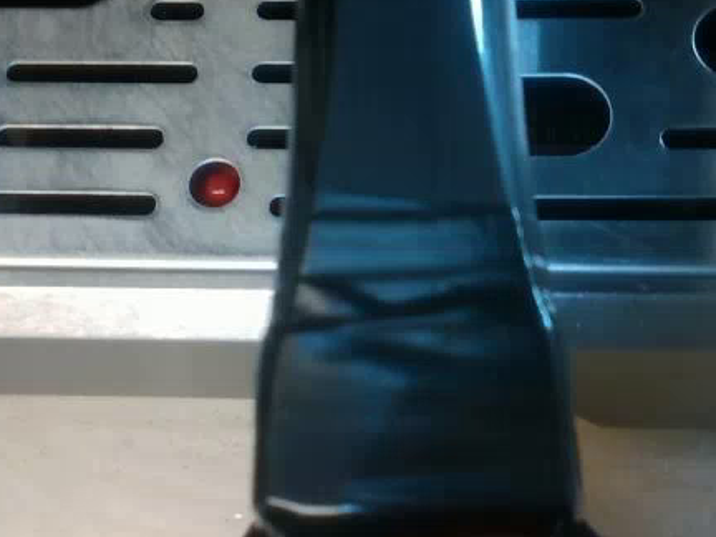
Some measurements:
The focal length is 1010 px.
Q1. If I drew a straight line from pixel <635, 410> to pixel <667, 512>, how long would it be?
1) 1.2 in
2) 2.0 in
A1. 1

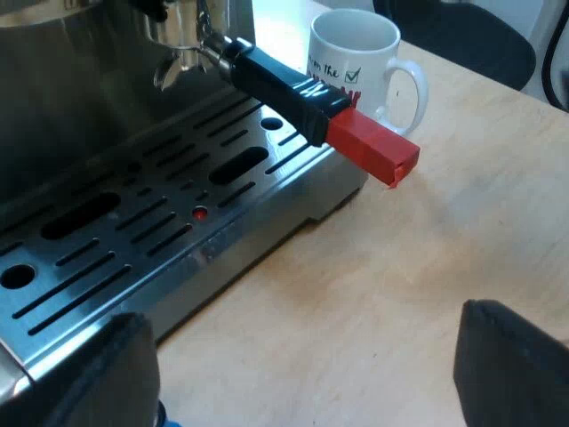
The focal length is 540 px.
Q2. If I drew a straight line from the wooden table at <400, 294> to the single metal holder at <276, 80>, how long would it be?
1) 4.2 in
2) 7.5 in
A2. 2

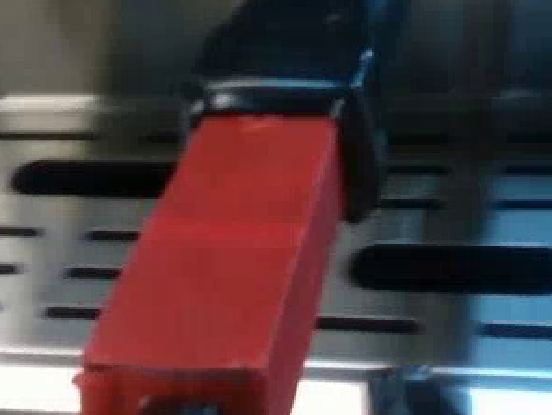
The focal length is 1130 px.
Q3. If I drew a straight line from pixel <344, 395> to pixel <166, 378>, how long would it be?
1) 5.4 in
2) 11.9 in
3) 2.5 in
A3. 1

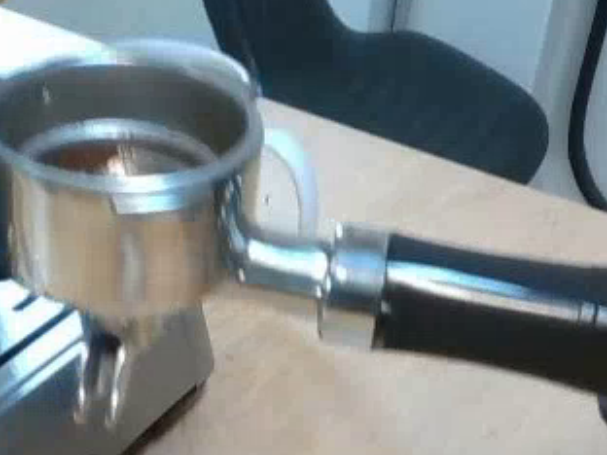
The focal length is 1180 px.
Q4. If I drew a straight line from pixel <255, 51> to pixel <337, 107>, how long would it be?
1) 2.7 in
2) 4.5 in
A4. 2

